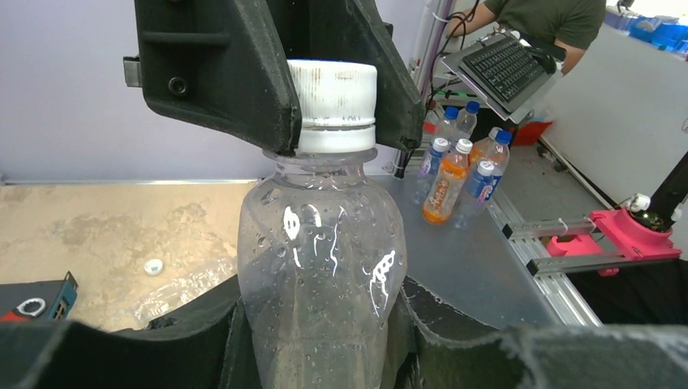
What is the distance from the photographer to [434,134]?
2.802ft

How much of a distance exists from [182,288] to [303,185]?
639mm

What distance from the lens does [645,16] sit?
231.8 centimetres

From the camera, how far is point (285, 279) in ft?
0.284

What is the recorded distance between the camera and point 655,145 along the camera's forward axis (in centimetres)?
221.1

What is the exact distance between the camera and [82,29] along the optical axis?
25.34 inches

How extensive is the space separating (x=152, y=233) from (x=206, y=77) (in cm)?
72.4

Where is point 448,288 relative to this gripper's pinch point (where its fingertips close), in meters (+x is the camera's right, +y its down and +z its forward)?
(0.215, 0.168, 0.580)

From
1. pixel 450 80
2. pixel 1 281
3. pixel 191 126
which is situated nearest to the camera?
pixel 1 281

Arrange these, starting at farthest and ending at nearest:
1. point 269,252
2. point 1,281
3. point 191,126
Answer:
1. point 191,126
2. point 1,281
3. point 269,252

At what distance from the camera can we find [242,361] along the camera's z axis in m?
0.081

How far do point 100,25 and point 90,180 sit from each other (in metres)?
0.373

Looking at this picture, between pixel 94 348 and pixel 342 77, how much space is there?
7.2 centimetres

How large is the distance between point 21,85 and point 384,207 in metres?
0.907

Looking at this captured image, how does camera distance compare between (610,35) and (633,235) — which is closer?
(633,235)

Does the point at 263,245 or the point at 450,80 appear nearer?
the point at 263,245

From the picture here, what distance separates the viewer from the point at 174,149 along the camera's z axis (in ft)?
2.731

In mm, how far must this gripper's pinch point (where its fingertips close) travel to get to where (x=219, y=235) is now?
659

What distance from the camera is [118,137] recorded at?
0.786m

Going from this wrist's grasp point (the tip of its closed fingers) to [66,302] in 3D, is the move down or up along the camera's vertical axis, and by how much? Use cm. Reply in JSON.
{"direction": "down", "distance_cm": 15.0}

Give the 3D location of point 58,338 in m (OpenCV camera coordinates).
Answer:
(-0.028, 0.014, 0.033)

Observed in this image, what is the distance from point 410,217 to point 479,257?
0.186 m

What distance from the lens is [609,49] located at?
245.1 cm

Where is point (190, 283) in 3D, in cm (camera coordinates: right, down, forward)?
(-29.3, 16.2, 64.5)

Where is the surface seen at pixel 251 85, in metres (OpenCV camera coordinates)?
(-0.024, -0.027, 0.087)

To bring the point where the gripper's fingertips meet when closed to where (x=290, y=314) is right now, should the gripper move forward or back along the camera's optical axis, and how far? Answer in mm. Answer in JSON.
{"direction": "back", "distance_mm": 60}

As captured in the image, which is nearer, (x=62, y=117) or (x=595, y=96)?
(x=62, y=117)
